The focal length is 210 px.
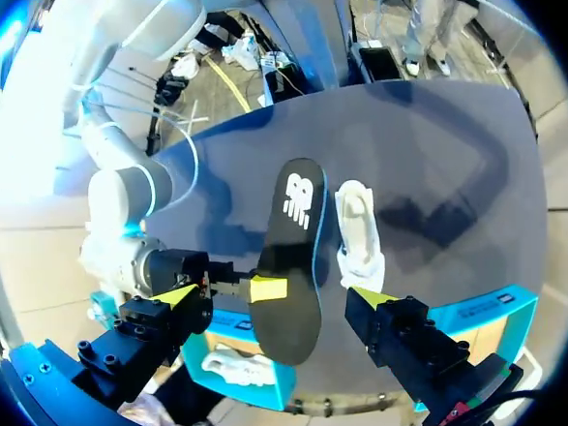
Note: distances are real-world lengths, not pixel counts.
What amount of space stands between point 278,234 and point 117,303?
173.1cm

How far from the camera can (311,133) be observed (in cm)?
52.9

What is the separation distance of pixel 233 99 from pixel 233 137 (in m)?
1.214

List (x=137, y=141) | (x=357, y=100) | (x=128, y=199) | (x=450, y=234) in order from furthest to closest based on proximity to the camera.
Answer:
(x=137, y=141) > (x=357, y=100) > (x=450, y=234) > (x=128, y=199)

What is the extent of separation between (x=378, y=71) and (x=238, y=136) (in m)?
0.883

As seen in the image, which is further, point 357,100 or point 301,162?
point 357,100

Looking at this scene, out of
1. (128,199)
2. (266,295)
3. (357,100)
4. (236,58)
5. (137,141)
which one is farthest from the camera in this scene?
(137,141)

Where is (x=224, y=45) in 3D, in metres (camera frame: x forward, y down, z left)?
(1.347, -1.539, 0.519)

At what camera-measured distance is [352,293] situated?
0.301 ft

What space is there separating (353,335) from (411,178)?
1.478 feet

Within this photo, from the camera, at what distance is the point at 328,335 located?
0.508 m

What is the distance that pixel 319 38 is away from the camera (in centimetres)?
53.7

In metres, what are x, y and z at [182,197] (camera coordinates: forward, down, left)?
(0.690, -0.055, 0.375)

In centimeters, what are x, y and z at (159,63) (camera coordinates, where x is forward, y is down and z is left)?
(167.5, -186.9, 152.8)

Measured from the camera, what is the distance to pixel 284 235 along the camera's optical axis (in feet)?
0.725

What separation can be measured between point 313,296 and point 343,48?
91.4cm

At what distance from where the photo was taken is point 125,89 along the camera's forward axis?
54.33 inches

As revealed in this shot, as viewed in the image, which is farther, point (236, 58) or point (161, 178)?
point (236, 58)

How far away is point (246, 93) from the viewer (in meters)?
1.499

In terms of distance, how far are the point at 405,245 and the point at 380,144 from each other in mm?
262

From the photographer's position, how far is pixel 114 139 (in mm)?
293

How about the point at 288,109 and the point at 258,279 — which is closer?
the point at 258,279

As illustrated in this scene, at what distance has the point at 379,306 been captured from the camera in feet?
0.222
